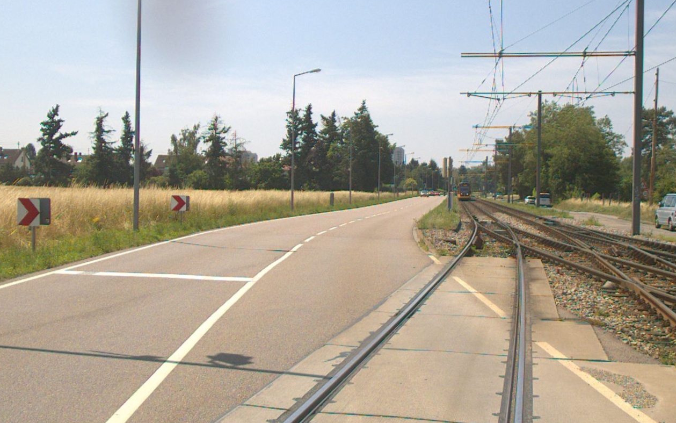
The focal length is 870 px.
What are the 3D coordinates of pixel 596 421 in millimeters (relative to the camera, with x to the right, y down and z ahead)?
(1792, 1387, 6080)

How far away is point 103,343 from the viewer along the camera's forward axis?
340 inches

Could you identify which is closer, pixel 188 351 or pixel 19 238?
pixel 188 351

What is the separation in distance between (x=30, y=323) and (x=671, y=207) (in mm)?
43542

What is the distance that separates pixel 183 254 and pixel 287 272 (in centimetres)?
417

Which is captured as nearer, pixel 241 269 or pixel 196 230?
pixel 241 269

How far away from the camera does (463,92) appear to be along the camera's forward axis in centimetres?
3855

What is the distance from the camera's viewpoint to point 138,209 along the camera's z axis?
2437cm

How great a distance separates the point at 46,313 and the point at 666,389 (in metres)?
6.93

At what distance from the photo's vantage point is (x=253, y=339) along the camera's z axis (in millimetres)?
8998

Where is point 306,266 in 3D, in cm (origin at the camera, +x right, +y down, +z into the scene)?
(-62, 103, 1718)

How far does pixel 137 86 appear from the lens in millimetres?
24181

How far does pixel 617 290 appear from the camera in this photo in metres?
15.9

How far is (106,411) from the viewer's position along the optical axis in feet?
20.2

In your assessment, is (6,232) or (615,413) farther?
(6,232)

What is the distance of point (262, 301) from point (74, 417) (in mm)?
6059

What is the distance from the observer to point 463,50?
38507 millimetres

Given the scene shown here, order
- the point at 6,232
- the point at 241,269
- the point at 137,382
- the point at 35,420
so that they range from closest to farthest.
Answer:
the point at 35,420 < the point at 137,382 < the point at 241,269 < the point at 6,232

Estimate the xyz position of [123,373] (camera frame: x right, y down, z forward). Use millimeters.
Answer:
(-1794, 1291, 7274)

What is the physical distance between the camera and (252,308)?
11.2m

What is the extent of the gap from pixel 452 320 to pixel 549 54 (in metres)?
29.5

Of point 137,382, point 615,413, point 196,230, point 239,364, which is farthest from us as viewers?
point 196,230

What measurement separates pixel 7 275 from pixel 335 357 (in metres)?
7.42
